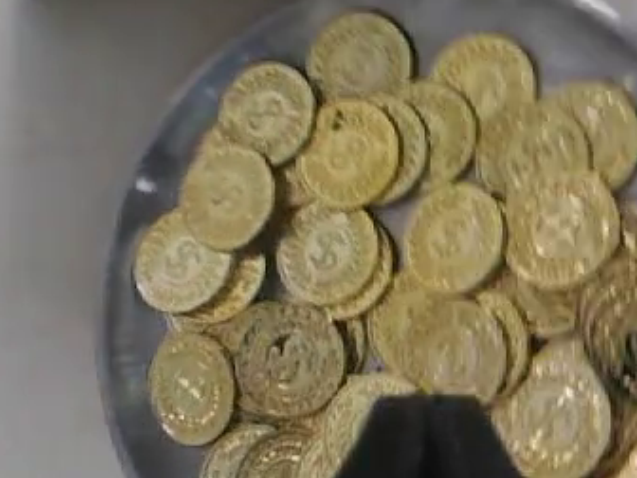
Could you check which is nearer to the camera, pixel (25, 226) or pixel (135, 429)? Answer: Pixel (135, 429).
Could you check which is nearer to the camera, pixel (6, 357) or pixel (268, 44)? Answer: Pixel (268, 44).
Say the depth of pixel (435, 368). Answer: 258 mm.
Pixel (514, 25) — depth? Answer: 262 mm.
